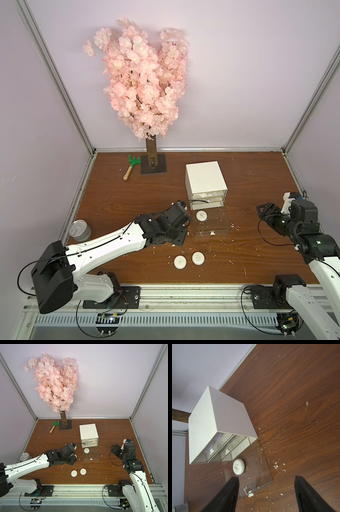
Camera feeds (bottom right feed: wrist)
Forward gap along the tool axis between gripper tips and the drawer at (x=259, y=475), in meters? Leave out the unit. 0.145
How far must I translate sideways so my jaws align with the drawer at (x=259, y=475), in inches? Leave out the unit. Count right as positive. -0.5
